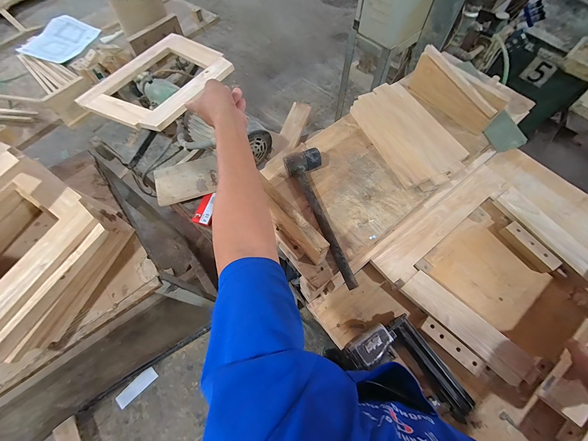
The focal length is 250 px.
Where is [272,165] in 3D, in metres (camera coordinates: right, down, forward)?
(-0.053, -0.136, 0.619)

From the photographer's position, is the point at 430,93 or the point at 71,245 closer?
the point at 71,245

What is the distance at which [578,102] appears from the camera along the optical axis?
43.09 inches

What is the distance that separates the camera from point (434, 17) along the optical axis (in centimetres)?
97.8

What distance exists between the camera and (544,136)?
184.8 cm

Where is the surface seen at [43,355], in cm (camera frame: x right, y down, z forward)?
(-65.0, 34.8, 64.8)

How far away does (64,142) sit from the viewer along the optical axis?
6.356 feet

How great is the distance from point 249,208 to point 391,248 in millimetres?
438

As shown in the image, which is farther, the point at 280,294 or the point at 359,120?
the point at 359,120

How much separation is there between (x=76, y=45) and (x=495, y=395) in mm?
1959

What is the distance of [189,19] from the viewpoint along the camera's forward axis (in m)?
1.211

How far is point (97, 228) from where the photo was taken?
0.633 metres

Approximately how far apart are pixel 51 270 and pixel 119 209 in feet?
0.876

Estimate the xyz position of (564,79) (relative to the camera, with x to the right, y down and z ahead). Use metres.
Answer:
(1.307, -0.683, 1.208)

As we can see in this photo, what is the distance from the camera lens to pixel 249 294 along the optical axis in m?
0.254

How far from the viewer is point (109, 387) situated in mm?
1277

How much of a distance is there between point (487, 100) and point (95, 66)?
1.388 metres

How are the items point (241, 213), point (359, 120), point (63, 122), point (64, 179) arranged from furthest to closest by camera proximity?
point (63, 122) > point (64, 179) > point (359, 120) > point (241, 213)

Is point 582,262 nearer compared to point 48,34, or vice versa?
point 582,262

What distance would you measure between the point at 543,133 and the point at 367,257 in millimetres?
2170

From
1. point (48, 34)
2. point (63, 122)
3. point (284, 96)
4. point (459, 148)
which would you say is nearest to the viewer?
point (459, 148)

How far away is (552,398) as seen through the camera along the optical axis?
0.462 metres

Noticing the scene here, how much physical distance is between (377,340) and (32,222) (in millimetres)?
1098
